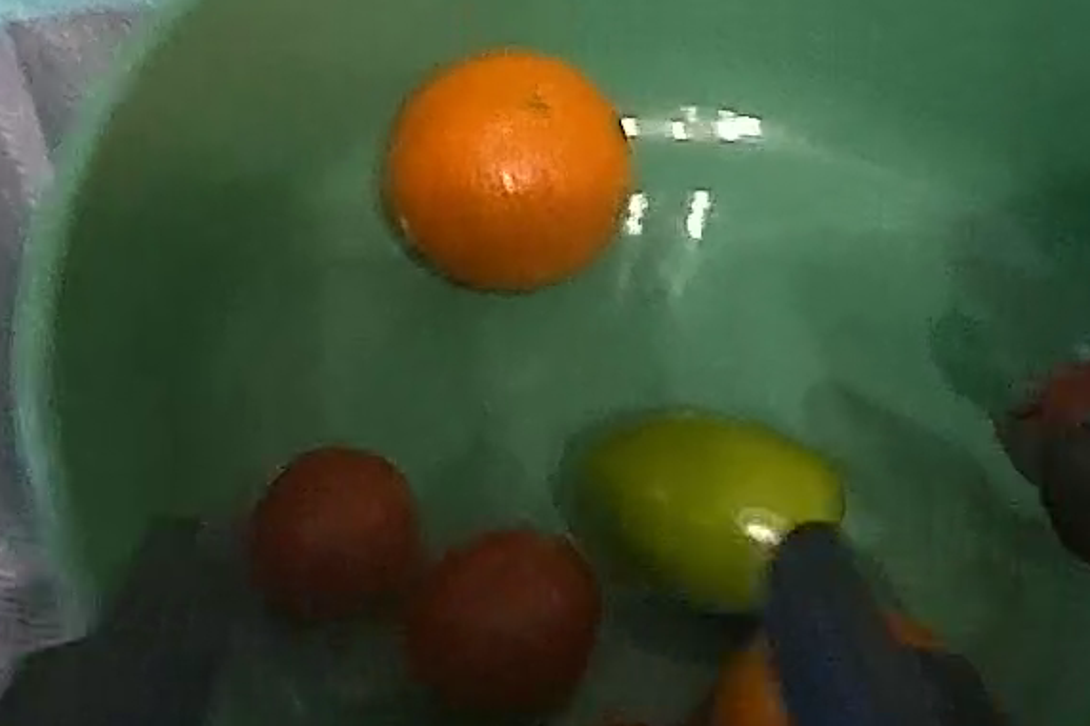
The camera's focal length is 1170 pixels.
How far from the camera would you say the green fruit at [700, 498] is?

18.0 centimetres from the camera.

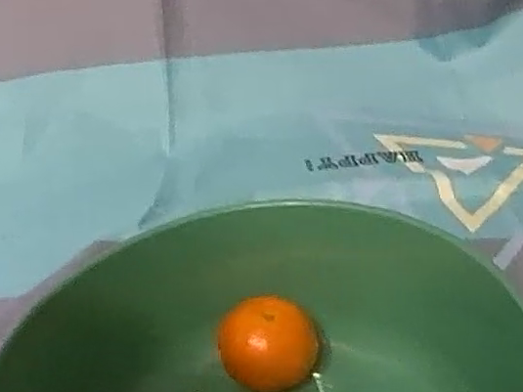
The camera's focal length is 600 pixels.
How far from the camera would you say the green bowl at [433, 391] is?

24.4 centimetres from the camera.

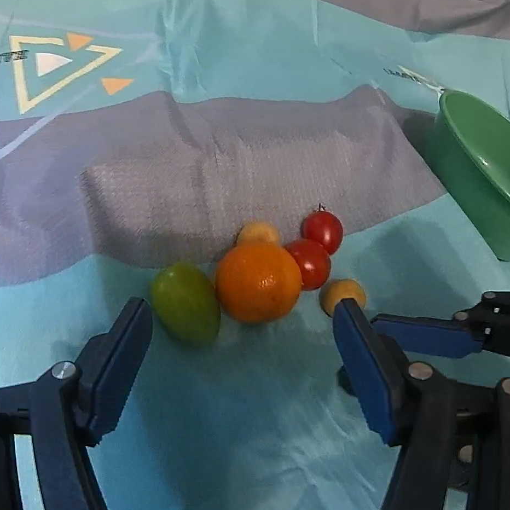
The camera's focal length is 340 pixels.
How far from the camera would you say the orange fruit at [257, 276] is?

16.2 centimetres from the camera.

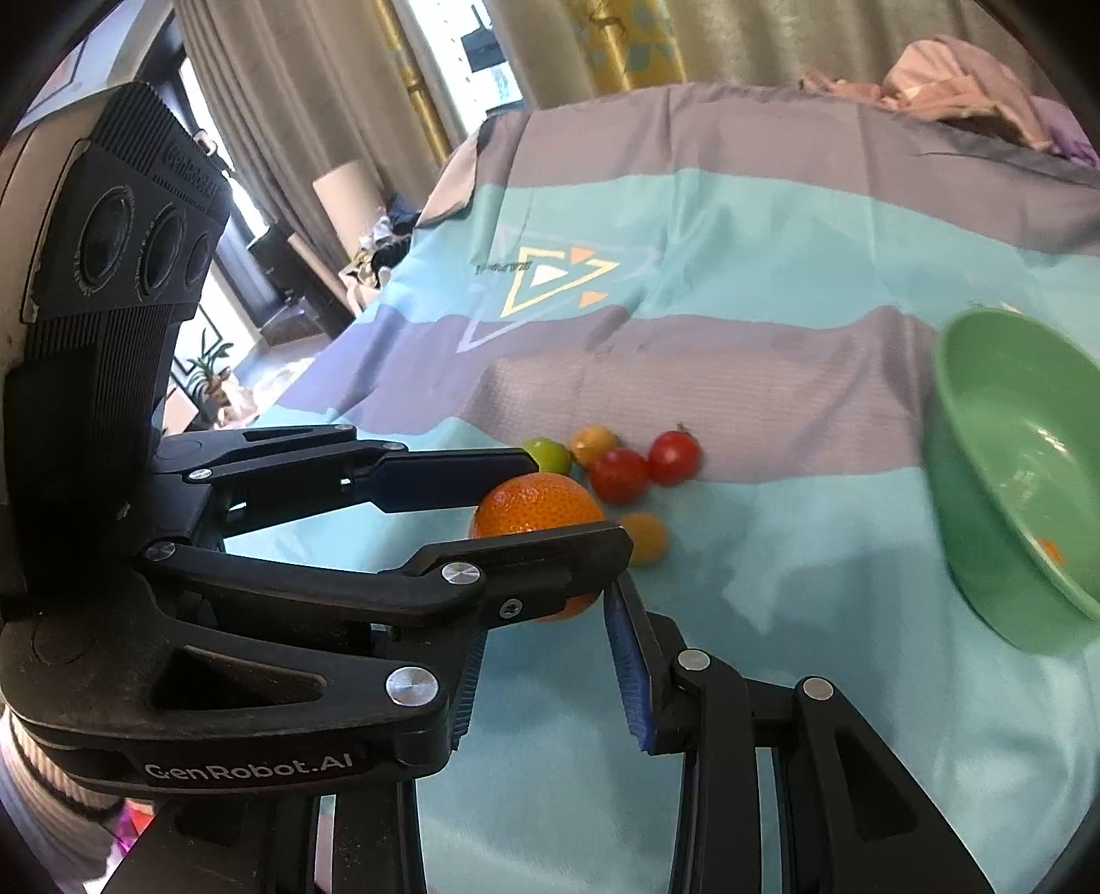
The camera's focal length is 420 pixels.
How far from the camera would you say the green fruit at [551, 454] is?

22.7 centimetres from the camera.

